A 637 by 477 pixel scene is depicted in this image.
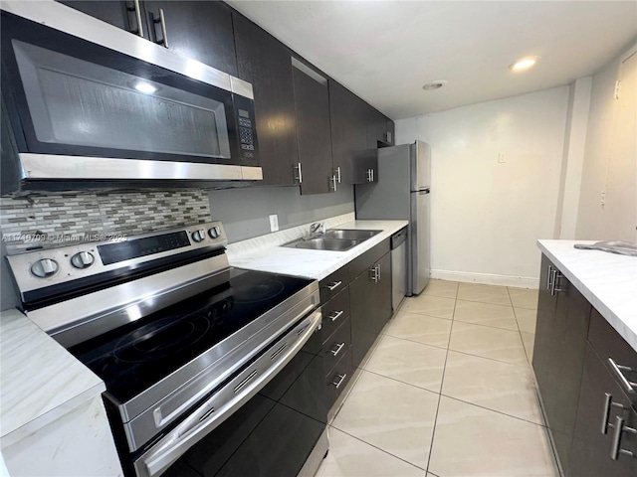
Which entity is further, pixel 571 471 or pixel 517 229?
pixel 517 229

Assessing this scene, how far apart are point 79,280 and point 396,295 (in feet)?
7.79

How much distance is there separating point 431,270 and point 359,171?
6.23 ft

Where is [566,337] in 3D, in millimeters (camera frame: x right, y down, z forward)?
(1032, 412, 1108)

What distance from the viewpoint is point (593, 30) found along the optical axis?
164 centimetres

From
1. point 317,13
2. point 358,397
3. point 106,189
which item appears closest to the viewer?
point 106,189

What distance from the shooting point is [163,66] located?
838 millimetres

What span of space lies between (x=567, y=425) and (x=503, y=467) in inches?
14.7

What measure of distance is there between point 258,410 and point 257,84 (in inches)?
55.0

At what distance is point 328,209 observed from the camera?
2.71 metres

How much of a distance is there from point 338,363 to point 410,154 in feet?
7.18

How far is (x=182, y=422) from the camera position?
0.63 metres

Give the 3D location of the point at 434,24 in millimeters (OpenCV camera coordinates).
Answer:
(640, -1183, 1471)

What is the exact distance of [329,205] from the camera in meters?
2.73

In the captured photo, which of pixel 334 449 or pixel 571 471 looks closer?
pixel 571 471

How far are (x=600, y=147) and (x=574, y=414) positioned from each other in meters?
2.33

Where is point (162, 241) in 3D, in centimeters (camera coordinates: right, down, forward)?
(-66, 1, 112)

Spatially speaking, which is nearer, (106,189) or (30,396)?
(30,396)

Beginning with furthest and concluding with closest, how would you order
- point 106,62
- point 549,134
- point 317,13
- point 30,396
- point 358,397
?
1. point 549,134
2. point 358,397
3. point 317,13
4. point 106,62
5. point 30,396

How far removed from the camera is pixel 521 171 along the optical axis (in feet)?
9.76

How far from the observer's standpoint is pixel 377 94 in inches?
99.7

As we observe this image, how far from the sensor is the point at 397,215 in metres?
2.96

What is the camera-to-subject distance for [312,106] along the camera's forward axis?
5.89ft
